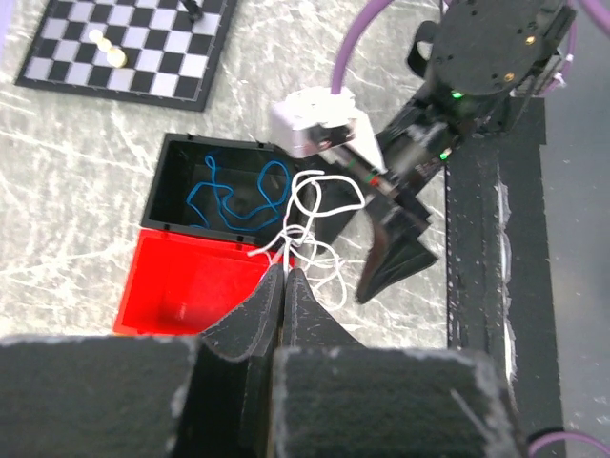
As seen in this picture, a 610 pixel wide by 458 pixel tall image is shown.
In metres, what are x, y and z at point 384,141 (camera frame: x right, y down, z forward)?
(0.063, -0.070, 0.292)

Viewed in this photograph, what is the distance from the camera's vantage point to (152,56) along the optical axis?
1.802ft

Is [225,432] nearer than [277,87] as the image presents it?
Yes

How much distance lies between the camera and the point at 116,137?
1.811ft

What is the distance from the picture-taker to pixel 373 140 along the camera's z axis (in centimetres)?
26.1

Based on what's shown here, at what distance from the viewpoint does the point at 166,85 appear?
53.6cm

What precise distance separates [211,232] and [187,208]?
4.08 inches

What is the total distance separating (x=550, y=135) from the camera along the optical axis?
472 millimetres

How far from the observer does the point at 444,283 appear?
454mm

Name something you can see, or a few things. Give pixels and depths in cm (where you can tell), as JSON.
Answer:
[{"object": "thin white cable", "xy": [319, 215]}, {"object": "red bin", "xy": [186, 281], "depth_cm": 49.1}, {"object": "blue cable", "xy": [226, 199]}, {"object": "black bin", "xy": [167, 172], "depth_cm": 45.6}]

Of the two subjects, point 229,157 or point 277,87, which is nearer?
point 229,157

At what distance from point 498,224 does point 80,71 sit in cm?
63.4

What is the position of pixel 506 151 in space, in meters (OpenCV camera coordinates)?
(0.259, -0.102, 0.473)

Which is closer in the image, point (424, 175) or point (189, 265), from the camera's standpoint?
point (424, 175)

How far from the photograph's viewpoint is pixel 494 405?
0.031 metres

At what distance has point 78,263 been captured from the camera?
0.518m

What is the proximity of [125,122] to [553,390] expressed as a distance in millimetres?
659

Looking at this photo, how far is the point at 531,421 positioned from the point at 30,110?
0.809 m
